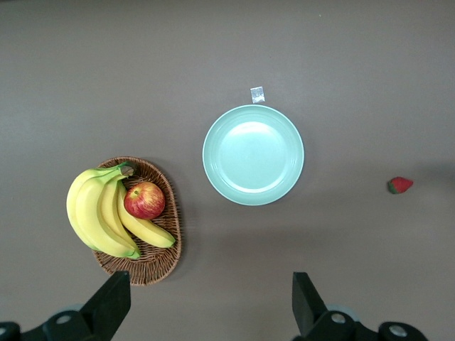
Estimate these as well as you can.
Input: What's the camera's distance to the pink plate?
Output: I can't see the pink plate here.
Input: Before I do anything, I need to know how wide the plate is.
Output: Roughly 199 millimeters.
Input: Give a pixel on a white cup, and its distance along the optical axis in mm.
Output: I don't see the white cup anywhere in the frame.
